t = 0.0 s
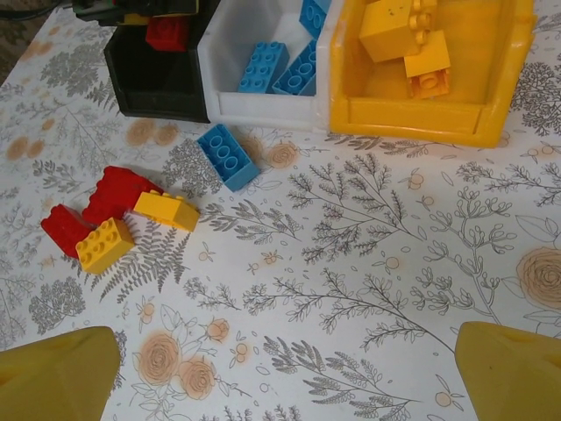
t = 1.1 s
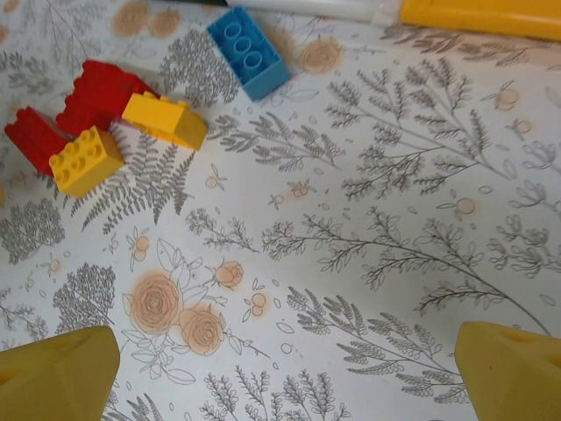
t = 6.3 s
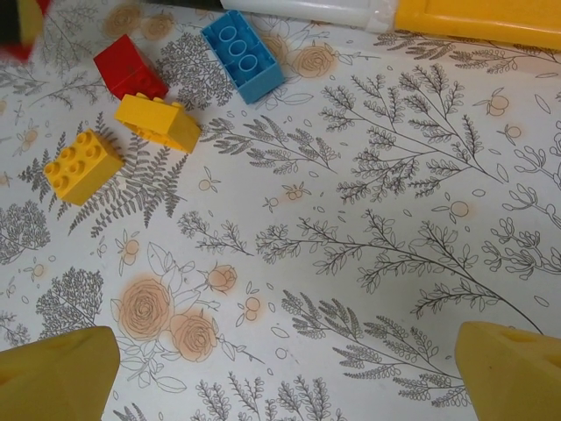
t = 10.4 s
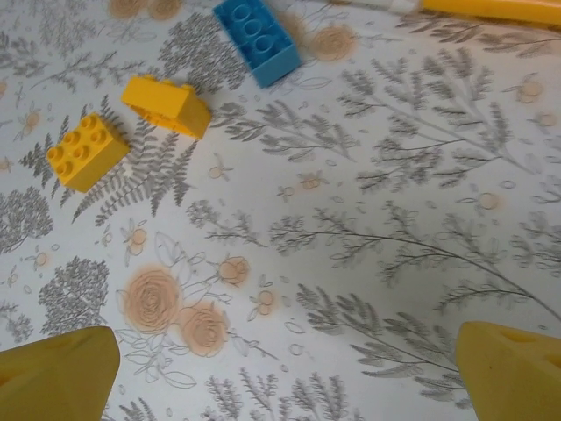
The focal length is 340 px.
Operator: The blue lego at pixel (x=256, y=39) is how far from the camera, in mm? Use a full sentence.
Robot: The camera is separated from the blue lego at pixel (x=256, y=39) by 214 millimetres.
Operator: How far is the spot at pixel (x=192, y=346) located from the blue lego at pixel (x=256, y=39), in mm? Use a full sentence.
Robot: A string stretched from the spot at pixel (x=192, y=346) to the blue lego at pixel (x=256, y=39) would measure 191 millimetres.
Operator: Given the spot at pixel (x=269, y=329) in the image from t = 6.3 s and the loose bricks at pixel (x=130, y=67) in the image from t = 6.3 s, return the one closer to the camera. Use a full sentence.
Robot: Comparing how far the spot at pixel (x=269, y=329) in the image from t = 6.3 s and the loose bricks at pixel (x=130, y=67) in the image from t = 6.3 s are from the camera, the nearer is the spot at pixel (x=269, y=329) in the image from t = 6.3 s.
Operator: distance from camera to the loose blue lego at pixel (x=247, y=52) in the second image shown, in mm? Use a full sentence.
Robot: Along the camera's viewing axis, the loose blue lego at pixel (x=247, y=52) in the second image shown is 230 millimetres out.
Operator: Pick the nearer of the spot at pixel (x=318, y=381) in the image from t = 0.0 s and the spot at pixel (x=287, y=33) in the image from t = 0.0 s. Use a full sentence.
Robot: Between the spot at pixel (x=287, y=33) in the image from t = 0.0 s and the spot at pixel (x=318, y=381) in the image from t = 0.0 s, the nearer to the camera turns out to be the spot at pixel (x=318, y=381) in the image from t = 0.0 s.
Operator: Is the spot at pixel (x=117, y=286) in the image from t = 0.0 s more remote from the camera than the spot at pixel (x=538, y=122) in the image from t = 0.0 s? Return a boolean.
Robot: True
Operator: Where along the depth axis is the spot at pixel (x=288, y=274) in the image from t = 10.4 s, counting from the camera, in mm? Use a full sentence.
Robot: The camera is separated from the spot at pixel (x=288, y=274) in the image from t = 10.4 s by 196 millimetres.
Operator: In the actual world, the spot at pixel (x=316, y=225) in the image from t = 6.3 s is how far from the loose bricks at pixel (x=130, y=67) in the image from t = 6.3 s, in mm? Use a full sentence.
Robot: The real-world distance between the spot at pixel (x=316, y=225) in the image from t = 6.3 s and the loose bricks at pixel (x=130, y=67) in the image from t = 6.3 s is approximately 173 millimetres.
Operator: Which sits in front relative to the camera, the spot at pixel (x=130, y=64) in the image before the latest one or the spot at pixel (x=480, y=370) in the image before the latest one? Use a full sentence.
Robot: Of the spot at pixel (x=480, y=370) in the image before the latest one and the spot at pixel (x=130, y=64) in the image before the latest one, the one nearer the lens is the spot at pixel (x=480, y=370) in the image before the latest one.
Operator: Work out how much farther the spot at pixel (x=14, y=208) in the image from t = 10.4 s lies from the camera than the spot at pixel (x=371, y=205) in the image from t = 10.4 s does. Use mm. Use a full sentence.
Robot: Along the depth axis, the spot at pixel (x=14, y=208) in the image from t = 10.4 s lies beyond the spot at pixel (x=371, y=205) in the image from t = 10.4 s by 69 millimetres.
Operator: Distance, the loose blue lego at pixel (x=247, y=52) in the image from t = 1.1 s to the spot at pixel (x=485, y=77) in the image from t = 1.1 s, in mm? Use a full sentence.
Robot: Measured point to point, the loose blue lego at pixel (x=247, y=52) in the image from t = 1.1 s and the spot at pixel (x=485, y=77) in the image from t = 1.1 s are 150 millimetres apart.
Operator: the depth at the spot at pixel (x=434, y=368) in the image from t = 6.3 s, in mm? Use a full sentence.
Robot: Seen from the camera, the spot at pixel (x=434, y=368) in the image from t = 6.3 s lies at a depth of 172 millimetres.
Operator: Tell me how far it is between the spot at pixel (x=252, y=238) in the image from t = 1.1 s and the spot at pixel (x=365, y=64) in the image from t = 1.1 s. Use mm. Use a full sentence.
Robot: The straight-line distance between the spot at pixel (x=252, y=238) in the image from t = 1.1 s and the spot at pixel (x=365, y=64) in the image from t = 1.1 s is 137 millimetres.
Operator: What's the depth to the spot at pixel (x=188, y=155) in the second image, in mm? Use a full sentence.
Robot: The estimated depth of the spot at pixel (x=188, y=155) in the second image from the camera is 251 millimetres.
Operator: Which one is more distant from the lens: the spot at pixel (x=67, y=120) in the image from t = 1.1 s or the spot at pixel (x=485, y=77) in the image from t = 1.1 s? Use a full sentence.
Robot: Looking at the spot at pixel (x=67, y=120) in the image from t = 1.1 s and the spot at pixel (x=485, y=77) in the image from t = 1.1 s, the one further back is the spot at pixel (x=67, y=120) in the image from t = 1.1 s.
